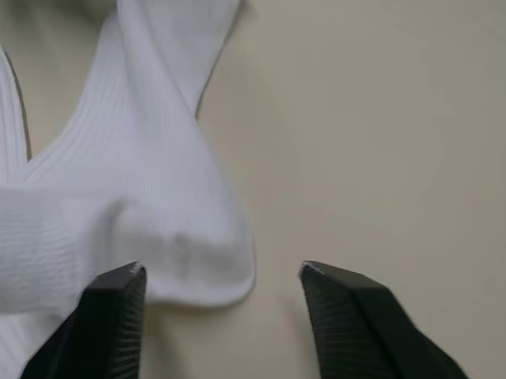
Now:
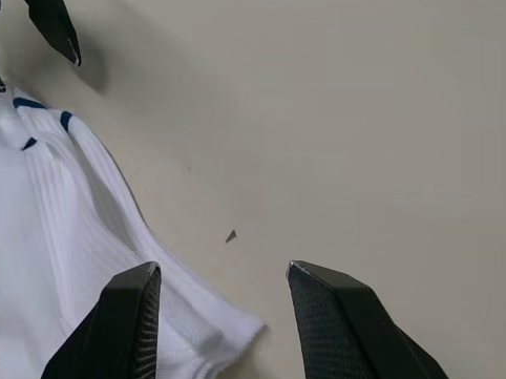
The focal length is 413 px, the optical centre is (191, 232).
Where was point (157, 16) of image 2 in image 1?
out of view
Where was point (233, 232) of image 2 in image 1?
hidden
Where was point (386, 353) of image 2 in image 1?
on the gripper
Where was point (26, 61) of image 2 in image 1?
out of view
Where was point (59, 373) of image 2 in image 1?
on the gripper
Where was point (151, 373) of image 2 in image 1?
on the gripper
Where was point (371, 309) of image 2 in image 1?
on the gripper
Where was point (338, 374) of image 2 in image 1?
on the gripper
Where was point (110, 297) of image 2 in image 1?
on the gripper
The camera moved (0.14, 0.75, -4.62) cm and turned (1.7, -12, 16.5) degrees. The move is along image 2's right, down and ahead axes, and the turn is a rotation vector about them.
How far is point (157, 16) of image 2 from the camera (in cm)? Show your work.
Match in image 1: out of view, so can't triangulate
Estimated depth: about 28.1 cm
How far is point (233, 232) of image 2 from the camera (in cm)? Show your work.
Match in image 1: hidden, so can't triangulate
Estimated depth: about 18.3 cm
